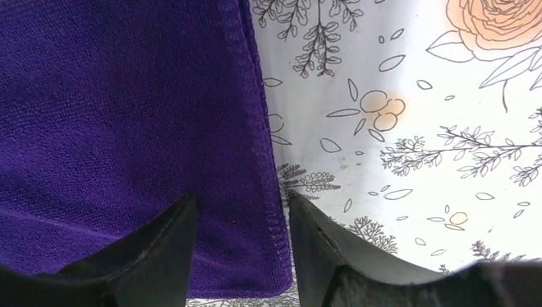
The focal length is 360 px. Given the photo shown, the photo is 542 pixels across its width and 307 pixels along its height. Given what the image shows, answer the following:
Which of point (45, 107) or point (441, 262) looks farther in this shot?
point (441, 262)

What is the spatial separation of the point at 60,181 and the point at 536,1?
177 millimetres

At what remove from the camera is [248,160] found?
0.135 metres

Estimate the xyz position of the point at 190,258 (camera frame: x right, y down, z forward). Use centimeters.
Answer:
(-3.0, 3.9, 13.1)

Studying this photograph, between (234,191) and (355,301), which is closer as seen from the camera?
(355,301)

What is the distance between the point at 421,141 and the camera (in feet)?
0.455

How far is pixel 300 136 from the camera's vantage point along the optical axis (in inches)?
5.34

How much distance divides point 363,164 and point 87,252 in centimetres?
13.2

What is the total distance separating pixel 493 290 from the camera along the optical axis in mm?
34

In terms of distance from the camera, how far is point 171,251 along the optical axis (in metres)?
0.098

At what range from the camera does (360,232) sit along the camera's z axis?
16.3 centimetres

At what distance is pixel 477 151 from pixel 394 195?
0.114 ft

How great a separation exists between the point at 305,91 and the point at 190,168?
0.053 metres

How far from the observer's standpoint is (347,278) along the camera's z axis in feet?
0.221

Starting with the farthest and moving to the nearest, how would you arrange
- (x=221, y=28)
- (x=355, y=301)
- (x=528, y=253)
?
(x=528, y=253) → (x=221, y=28) → (x=355, y=301)

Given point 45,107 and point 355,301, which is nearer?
point 355,301

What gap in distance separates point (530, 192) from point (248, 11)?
136 millimetres

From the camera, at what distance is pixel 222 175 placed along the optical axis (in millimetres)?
139

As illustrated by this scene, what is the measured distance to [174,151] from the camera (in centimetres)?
13.4

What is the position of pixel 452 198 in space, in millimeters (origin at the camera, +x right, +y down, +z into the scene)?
(76, 19, 154)

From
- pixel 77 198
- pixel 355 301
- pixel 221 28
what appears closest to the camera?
pixel 355 301

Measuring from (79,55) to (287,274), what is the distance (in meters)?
0.127

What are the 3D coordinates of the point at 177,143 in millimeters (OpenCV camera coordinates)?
(-35, -4, 132)
